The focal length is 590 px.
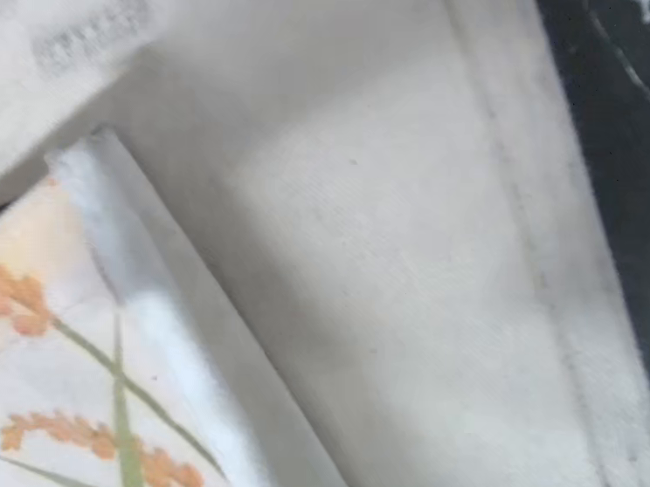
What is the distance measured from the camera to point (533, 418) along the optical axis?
14.2cm

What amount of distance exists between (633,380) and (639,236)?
0.089ft

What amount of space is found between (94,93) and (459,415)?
0.111 metres

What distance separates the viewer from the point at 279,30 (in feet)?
0.432

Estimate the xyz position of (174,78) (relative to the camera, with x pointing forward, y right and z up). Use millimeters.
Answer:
(135, -37, 37)

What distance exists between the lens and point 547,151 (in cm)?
12.9

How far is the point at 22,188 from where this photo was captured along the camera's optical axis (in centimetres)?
14.4

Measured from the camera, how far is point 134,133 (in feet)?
0.455

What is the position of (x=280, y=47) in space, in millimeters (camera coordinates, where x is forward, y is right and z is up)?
(132, -11, 42)

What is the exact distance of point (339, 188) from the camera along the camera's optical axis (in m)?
0.137

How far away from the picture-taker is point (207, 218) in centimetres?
14.3

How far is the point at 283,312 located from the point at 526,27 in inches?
3.04

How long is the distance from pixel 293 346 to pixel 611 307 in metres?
0.066

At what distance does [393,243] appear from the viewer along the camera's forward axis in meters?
0.137

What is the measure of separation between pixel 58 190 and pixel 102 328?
0.031m

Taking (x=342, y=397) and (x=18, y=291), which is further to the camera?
(x=342, y=397)

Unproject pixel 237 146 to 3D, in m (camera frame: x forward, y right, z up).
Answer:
(0.138, -0.022, 0.022)

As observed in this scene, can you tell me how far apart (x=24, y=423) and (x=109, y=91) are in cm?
8.1

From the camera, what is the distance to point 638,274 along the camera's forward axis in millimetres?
138
